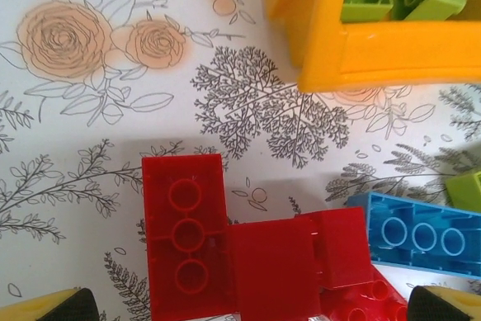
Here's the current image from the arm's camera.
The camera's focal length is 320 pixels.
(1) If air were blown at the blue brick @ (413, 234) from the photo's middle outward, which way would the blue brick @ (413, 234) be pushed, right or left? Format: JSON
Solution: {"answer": "right"}
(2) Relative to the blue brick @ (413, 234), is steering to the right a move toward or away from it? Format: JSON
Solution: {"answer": "toward"}
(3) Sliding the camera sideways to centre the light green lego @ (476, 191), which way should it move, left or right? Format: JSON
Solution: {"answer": "right"}
